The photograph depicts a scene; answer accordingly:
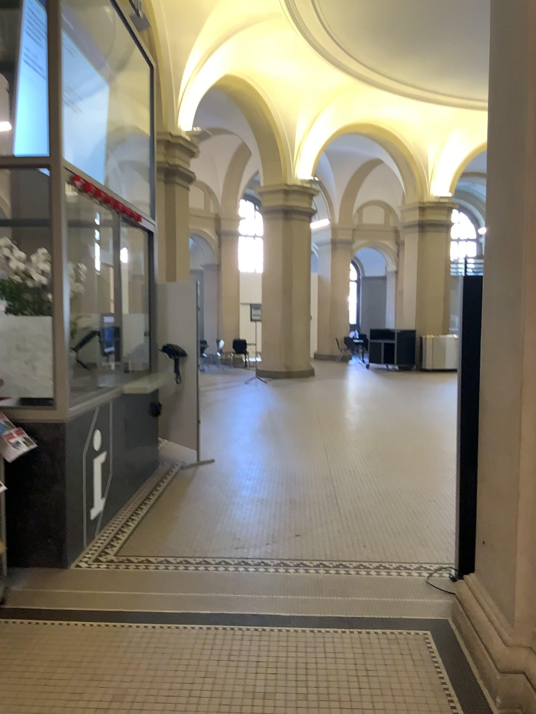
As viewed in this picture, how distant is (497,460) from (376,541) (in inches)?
64.2

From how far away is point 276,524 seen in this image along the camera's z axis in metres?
4.34

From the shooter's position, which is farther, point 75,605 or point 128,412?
point 128,412

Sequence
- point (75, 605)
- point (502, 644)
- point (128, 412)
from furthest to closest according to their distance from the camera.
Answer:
point (128, 412) → point (75, 605) → point (502, 644)

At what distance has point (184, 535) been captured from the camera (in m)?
4.12

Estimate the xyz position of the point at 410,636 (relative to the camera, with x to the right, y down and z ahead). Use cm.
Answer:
(69, 138, 286)

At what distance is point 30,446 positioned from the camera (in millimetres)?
3527

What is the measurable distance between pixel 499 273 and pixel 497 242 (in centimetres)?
14

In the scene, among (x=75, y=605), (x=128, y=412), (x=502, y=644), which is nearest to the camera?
(x=502, y=644)

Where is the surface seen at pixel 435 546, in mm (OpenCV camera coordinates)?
(1122, 1315, 3951)

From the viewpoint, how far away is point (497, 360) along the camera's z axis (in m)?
2.70

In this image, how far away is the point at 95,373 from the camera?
4.60 metres

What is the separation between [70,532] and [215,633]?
4.17 feet

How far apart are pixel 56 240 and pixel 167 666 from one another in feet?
7.90

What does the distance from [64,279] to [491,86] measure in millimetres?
2537

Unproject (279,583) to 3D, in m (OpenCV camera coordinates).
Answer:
(0.07, 1.35, 3.43)

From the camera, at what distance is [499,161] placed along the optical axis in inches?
103

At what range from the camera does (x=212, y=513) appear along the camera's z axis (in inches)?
178

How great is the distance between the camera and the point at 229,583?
3432mm

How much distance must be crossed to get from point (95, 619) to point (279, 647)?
97 centimetres

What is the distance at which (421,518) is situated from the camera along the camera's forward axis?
4.43 metres
